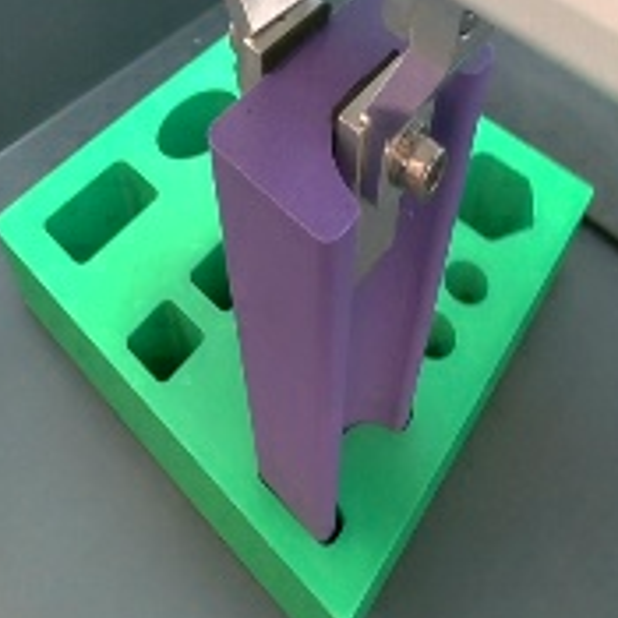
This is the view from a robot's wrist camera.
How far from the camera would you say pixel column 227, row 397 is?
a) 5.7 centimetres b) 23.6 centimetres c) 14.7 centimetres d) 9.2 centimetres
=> b)
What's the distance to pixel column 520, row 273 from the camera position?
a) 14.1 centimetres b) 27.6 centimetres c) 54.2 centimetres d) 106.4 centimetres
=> b)
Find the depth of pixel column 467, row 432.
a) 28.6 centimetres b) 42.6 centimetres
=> a)
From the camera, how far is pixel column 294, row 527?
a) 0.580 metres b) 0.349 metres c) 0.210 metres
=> c)
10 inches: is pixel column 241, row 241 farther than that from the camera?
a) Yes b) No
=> b)
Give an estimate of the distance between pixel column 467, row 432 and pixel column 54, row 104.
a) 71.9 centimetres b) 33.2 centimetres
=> b)
